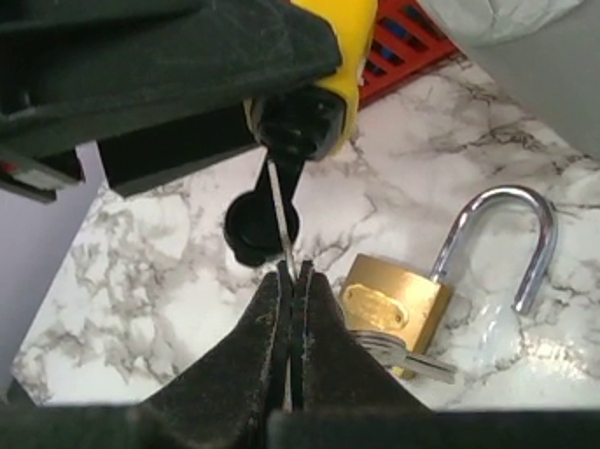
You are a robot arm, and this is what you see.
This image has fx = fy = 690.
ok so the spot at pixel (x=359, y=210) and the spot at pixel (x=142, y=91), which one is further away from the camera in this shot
the spot at pixel (x=359, y=210)

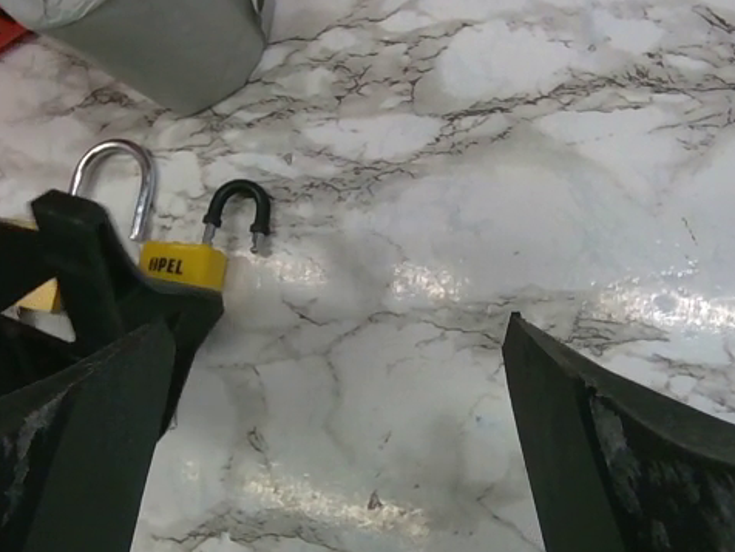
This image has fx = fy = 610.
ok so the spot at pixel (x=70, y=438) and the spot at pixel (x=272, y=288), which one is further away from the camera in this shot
the spot at pixel (x=272, y=288)

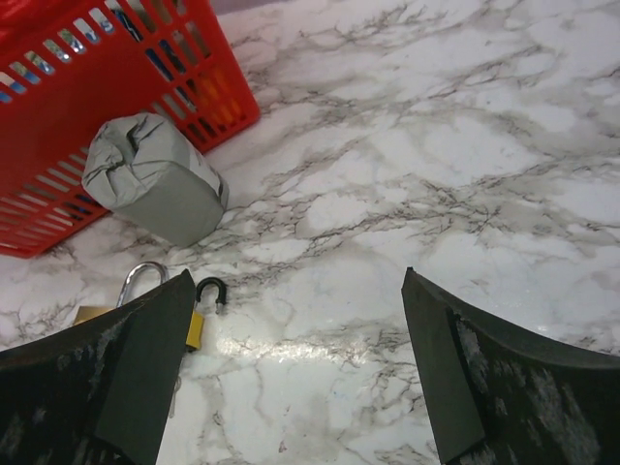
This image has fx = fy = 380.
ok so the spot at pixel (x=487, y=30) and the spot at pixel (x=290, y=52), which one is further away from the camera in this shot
the spot at pixel (x=290, y=52)

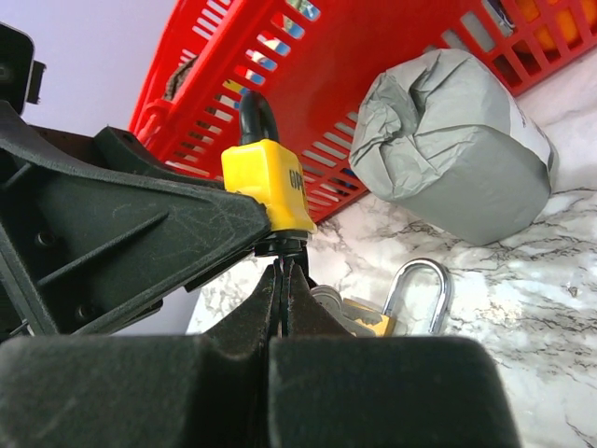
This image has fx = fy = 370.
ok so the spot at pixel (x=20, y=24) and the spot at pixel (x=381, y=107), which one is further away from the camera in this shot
the spot at pixel (x=20, y=24)

